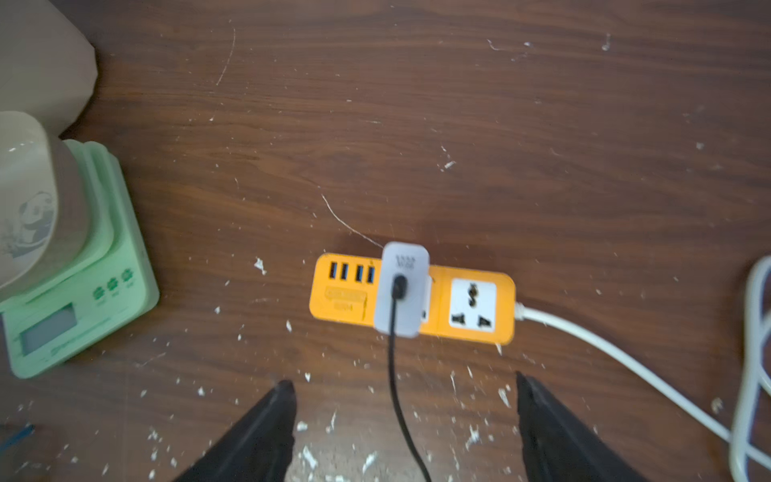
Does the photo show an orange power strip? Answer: Yes.
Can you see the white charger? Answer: Yes.
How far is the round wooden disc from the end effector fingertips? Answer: I can't see the round wooden disc here.
